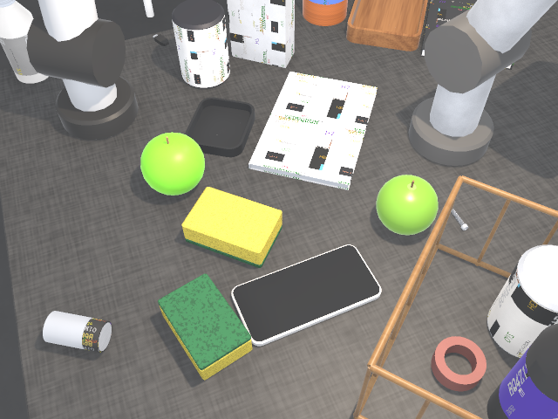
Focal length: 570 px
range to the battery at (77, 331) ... 581 millimeters
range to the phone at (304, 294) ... 632 millimeters
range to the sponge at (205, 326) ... 583 millimeters
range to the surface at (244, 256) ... 655 millimeters
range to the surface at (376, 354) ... 461 millimeters
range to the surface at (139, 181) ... 748 millimeters
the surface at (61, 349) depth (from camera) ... 603 millimeters
